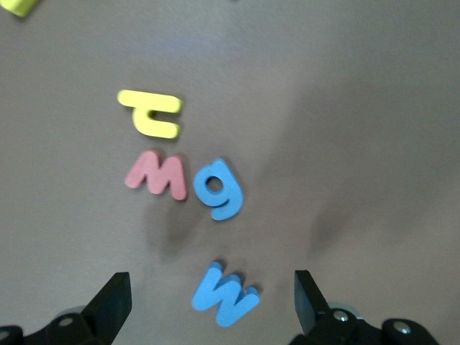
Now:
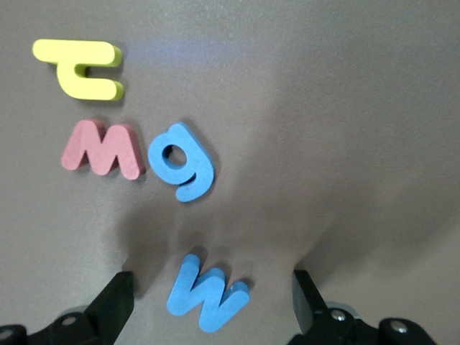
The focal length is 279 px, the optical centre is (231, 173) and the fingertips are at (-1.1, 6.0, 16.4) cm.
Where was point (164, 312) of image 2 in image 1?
[188, 307]
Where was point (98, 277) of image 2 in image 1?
[137, 276]
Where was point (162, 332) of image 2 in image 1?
[184, 324]
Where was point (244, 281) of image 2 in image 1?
[255, 286]
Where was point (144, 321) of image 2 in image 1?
[170, 315]
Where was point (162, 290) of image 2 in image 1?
[188, 289]
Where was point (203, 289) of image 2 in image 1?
[222, 290]
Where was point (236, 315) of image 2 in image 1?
[247, 313]
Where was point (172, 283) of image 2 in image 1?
[198, 284]
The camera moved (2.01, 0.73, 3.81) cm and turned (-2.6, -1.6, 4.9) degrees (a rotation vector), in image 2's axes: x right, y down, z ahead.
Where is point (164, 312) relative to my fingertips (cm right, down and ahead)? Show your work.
In image 1: (188, 307)
Lens distortion: small
Without the rotation = (188, 307) rotated by (2.6, 1.6, -4.9) degrees = (208, 294)
Disparity in x = 208 − 164 = 44 px
Pixels from centre = 208 − 231 = -23 px
Depth = (focal length × move right − pixels from centre × move ahead) / disparity = (279 × 2.01 − (-23) × 3.81) / 44 = (560.79 − (-87.63)) / 44 = 648.42 / 44 = 14.7 cm
Right of the camera = (x − centre x) × depth / focal length = (164 − 231) × 14.7 / 279 = -3.5 cm
Down from the camera = (y − centre y) × depth / focal length = (312 − 173) × 14.7 / 279 = 7.3 cm
From the fingertips = (right, down, depth) − fingertips = (-3.5, 7.3, 14.7) − (-1.1, 6.0, 16.4) = (-2.4, 1.3, -1.7) cm
If I closed now, would that point be between the fingertips? maybe
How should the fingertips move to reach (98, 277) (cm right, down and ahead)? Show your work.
In image 1: (137, 276)
Lens distortion: small
Without the rotation = (137, 276) rotated by (2.6, 1.6, -4.9) degrees = (155, 268)
Disparity in x = 155 − 98 = 57 px
Pixels from centre = 155 − 231 = -76 px
Depth = (focal length × move right − pixels from centre × move ahead) / disparity = (279 × 2.01 − (-76) × 3.81) / 57 = (560.79 − (-289.56)) / 57 = 850.35 / 57 = 14.9 cm
Right of the camera = (x − centre x) × depth / focal length = (98 − 231) × 14.9 / 279 = -7.1 cm
Down from the camera = (y − centre y) × depth / focal length = (277 − 173) × 14.9 / 279 = 5.6 cm
From the fingertips = (right, down, depth) − fingertips = (-7.1, 5.6, 14.9) − (-1.1, 6.0, 16.4) = (-6.0, -0.4, -1.5) cm
If I closed now, would that point be between the fingertips? no
